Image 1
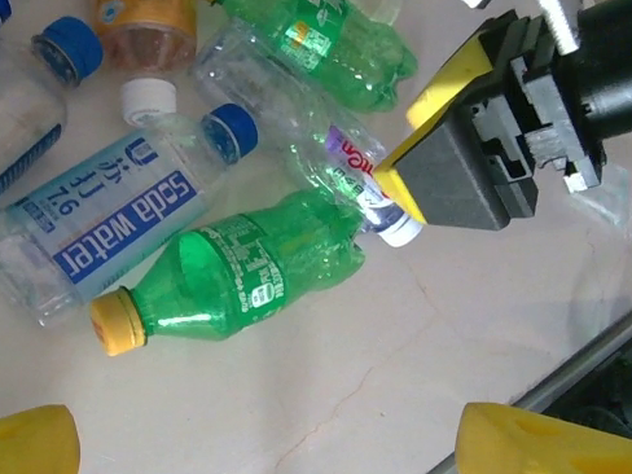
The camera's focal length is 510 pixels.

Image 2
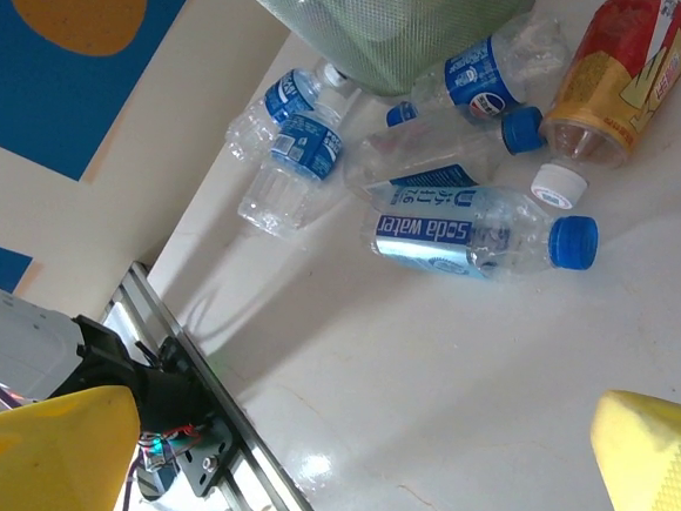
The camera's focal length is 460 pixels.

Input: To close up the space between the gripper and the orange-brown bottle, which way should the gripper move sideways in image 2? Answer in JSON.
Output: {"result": "right"}
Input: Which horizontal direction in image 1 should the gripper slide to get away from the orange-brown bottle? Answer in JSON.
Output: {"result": "right"}
